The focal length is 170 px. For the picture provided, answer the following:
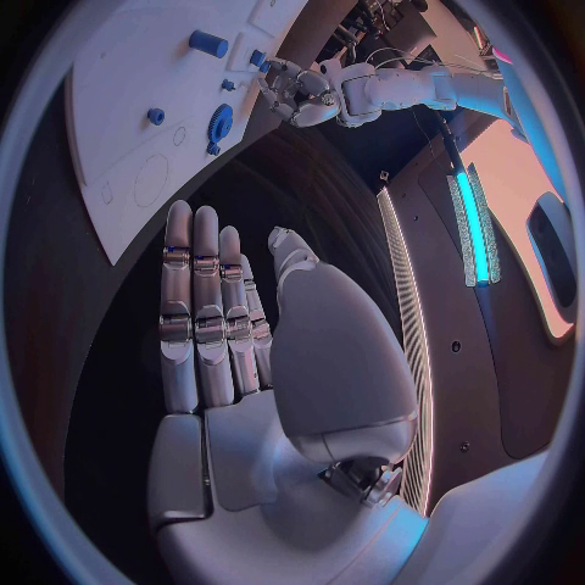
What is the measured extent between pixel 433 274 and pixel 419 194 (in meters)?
1.076

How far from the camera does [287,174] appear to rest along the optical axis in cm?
99.3

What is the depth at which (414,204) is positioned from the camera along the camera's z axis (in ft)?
5.657

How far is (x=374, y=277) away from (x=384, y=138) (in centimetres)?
206.1

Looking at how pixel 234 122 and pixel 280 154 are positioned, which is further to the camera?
pixel 280 154

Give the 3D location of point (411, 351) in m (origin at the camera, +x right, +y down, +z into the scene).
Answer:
(1.128, 0.431, 1.222)

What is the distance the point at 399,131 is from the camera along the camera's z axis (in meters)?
1.722

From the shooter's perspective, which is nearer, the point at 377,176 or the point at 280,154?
the point at 280,154

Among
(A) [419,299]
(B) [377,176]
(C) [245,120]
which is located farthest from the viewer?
(B) [377,176]

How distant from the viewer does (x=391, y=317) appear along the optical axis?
1335 millimetres

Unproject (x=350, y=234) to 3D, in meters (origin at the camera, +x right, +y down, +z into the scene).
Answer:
(0.521, -0.391, 1.289)

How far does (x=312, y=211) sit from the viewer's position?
103.4 centimetres

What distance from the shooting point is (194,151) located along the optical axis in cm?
21.7

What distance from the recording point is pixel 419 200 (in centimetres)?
165.3

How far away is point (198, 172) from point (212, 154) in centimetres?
5.8

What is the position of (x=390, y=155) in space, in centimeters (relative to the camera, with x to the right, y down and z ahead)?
(169.1, -181.9, 204.4)

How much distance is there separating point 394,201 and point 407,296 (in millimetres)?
1451

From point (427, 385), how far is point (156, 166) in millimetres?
1722

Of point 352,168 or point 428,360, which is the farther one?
point 352,168

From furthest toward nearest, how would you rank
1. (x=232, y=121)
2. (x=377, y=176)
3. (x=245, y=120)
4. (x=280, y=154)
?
1. (x=377, y=176)
2. (x=280, y=154)
3. (x=245, y=120)
4. (x=232, y=121)

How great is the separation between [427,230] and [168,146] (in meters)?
2.241

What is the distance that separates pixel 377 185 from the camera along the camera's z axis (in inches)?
97.20

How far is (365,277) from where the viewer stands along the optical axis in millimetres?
1225
